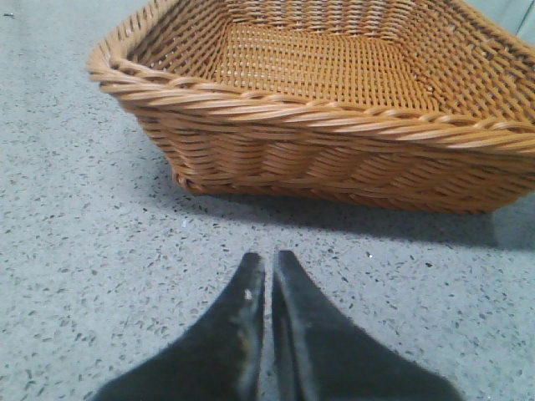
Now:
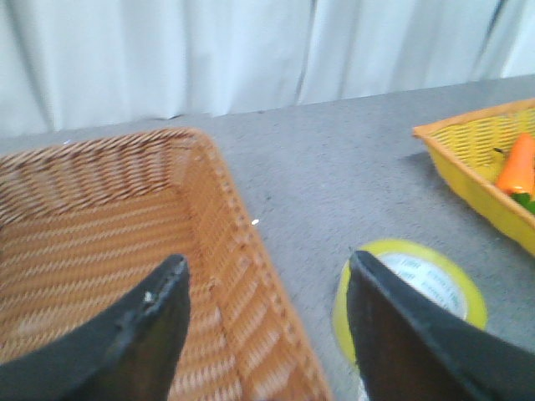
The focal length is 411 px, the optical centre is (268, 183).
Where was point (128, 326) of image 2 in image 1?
on the gripper
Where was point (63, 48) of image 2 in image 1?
out of view
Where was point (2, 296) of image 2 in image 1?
[226, 52]
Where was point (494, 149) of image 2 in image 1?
out of view
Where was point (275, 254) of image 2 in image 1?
hidden
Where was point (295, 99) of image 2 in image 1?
[516, 31]
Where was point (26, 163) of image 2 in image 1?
out of view
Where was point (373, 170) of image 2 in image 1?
out of view
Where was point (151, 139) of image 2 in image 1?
out of view
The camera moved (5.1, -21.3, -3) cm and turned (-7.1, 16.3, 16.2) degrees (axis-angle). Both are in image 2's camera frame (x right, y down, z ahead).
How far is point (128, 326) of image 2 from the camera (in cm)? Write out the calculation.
In image 1: it moves with the camera, so can't triangulate
Estimated depth ≈ 7.3 cm
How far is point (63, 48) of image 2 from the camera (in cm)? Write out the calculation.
In image 1: out of view, so can't triangulate
Estimated depth ≈ 46.1 cm
